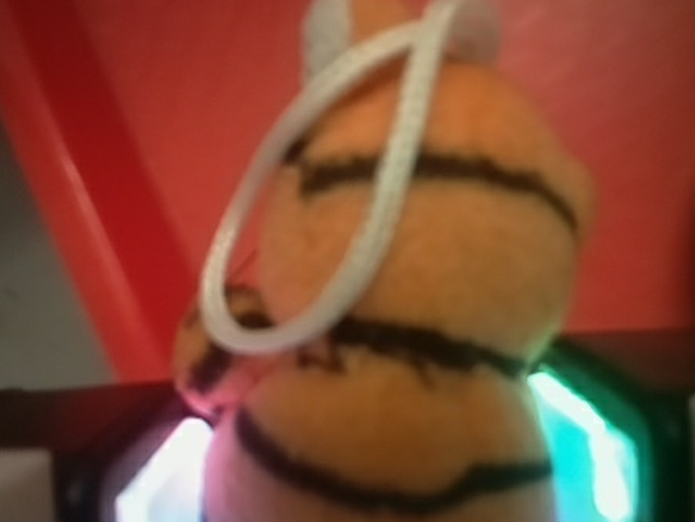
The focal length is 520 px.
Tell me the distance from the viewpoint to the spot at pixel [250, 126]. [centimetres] The spot at pixel [250, 126] has a depth from the camera of 11.9 centimeters.
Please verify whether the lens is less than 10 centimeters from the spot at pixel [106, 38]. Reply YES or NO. NO
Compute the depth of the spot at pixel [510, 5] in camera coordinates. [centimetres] The camera sees the spot at pixel [510, 5] at a depth of 10.3 centimeters.
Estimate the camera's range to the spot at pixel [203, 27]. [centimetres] The scene depth at the spot at pixel [203, 27] is 11.8 centimeters.
